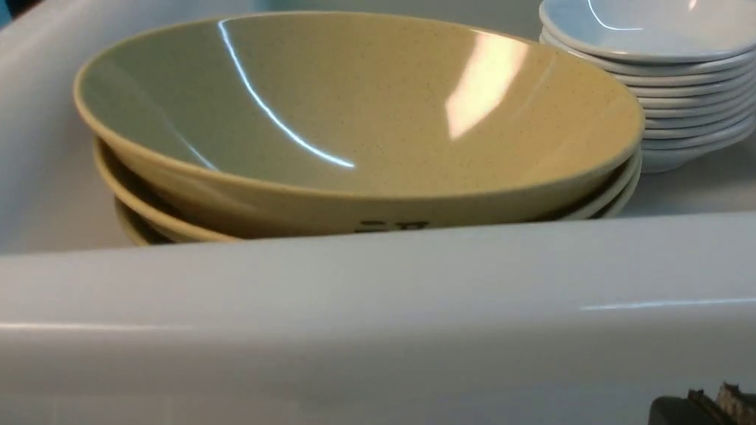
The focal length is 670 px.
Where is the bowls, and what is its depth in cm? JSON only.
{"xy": [358, 118], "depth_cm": 36.7}
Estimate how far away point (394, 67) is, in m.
0.37
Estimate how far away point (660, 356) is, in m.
0.13
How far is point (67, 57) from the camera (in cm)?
25.4
